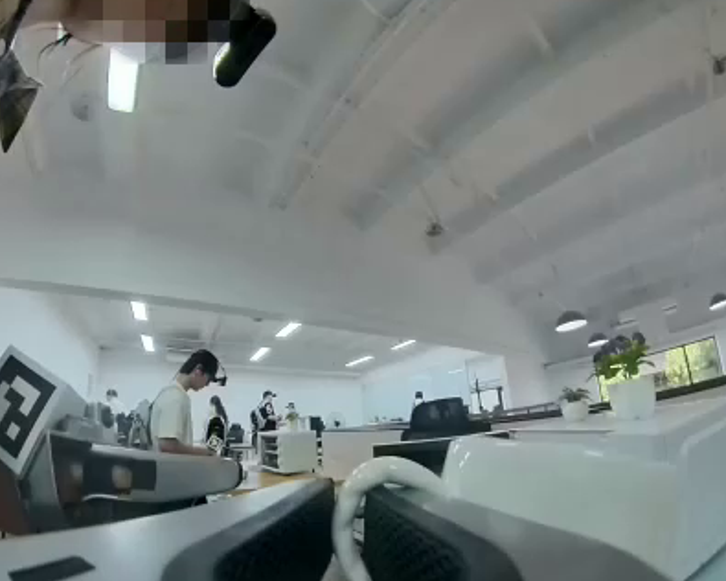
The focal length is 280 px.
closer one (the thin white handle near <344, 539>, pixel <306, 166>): thin white handle near <344, 539>
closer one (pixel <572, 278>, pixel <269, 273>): pixel <269, 273>
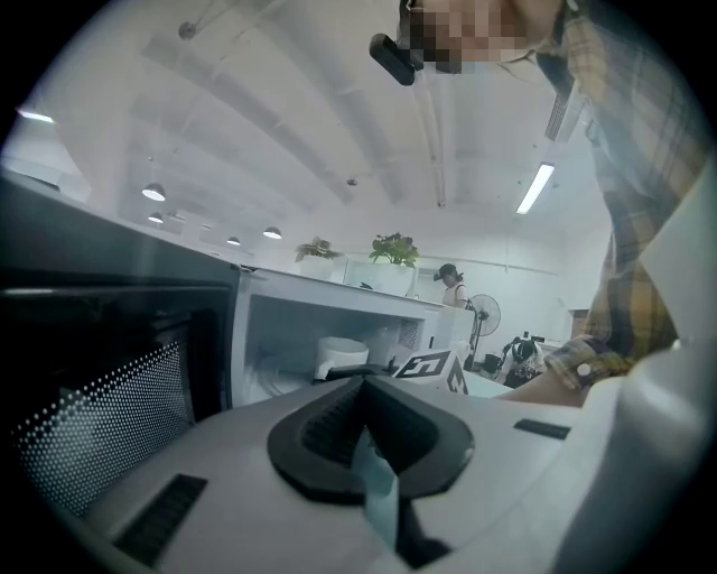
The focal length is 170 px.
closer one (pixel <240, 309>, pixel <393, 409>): pixel <393, 409>
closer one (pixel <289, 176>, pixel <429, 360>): pixel <429, 360>
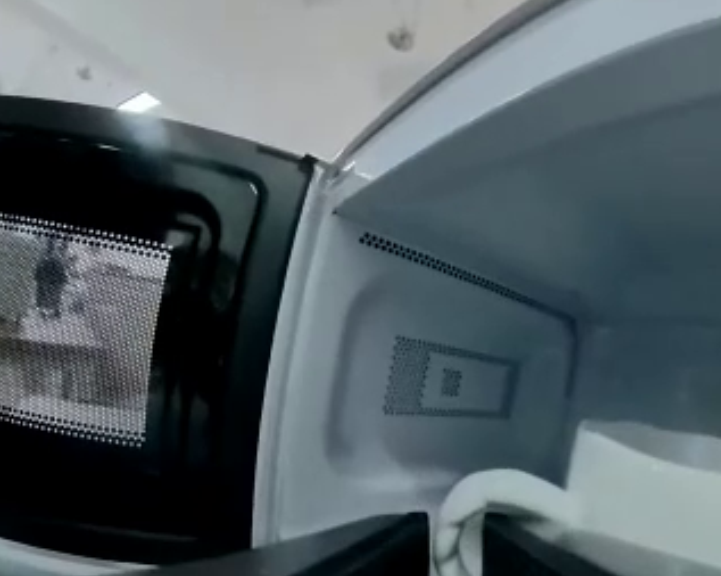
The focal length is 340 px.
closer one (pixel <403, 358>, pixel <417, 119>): pixel <417, 119>
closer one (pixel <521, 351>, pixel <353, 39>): pixel <521, 351>
